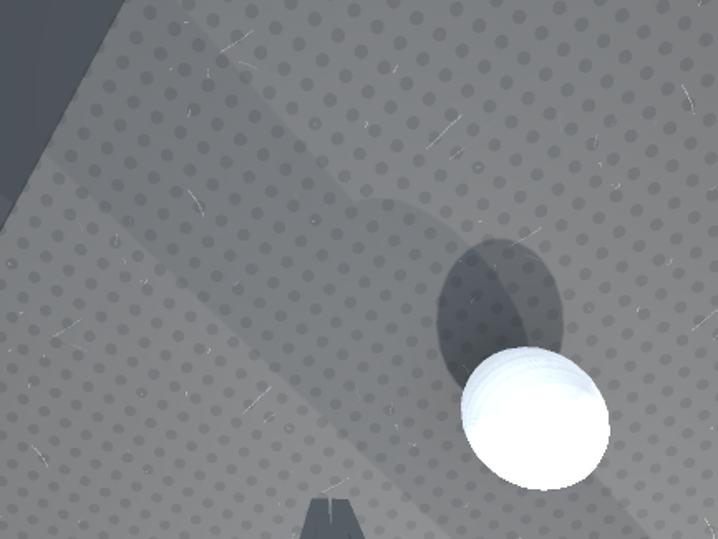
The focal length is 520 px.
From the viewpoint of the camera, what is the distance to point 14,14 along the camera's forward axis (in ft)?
2.903

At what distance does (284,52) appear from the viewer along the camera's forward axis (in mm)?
210

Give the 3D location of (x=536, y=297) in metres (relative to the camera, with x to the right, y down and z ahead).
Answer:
(0.080, 0.012, 0.251)

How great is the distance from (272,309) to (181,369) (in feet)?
0.174

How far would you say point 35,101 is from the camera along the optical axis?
0.929m

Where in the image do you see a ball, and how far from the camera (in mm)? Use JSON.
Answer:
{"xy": [534, 418], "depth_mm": 207}

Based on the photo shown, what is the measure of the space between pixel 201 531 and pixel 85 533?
6.0 centimetres

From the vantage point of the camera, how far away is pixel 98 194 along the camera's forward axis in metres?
0.217

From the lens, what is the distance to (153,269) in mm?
228

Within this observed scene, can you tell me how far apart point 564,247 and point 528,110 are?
2.51 inches

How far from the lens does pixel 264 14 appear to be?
0.205 metres

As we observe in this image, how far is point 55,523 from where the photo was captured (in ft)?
0.845

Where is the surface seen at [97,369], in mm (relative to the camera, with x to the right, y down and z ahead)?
(-125, 48, 238)

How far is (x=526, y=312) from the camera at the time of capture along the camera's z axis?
0.252 meters
